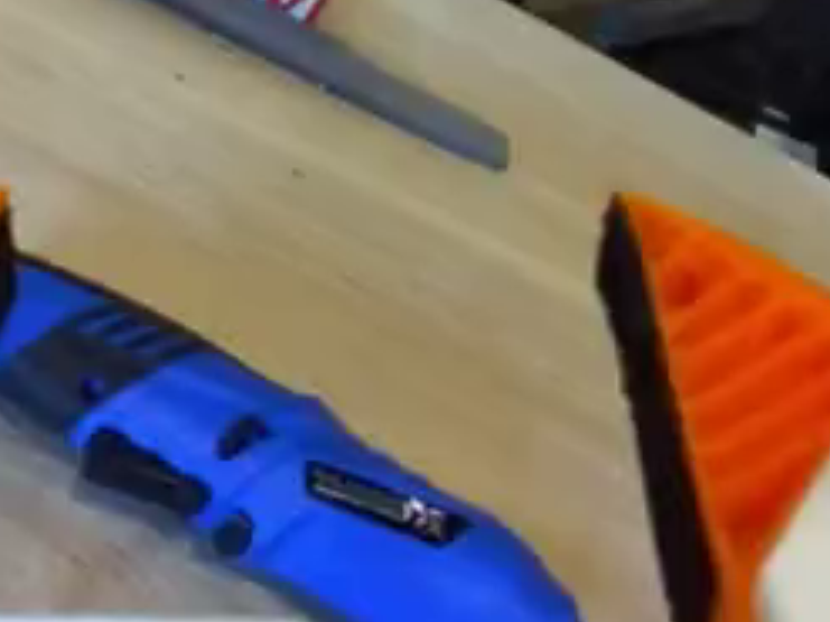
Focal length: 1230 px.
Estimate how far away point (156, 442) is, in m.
0.32
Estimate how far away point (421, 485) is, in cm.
34.3
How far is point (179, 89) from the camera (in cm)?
43.3
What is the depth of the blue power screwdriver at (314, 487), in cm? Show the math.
Physical span ≈ 4.5 cm
Endpoints: (264, 579), (346, 432)
Apparent span = √((346 − 264)² + (579 − 432)²) = 168 px
Depth = focal length × physical span ÷ apparent span = 1230 × 4.5 ÷ 168 = 32.9 cm
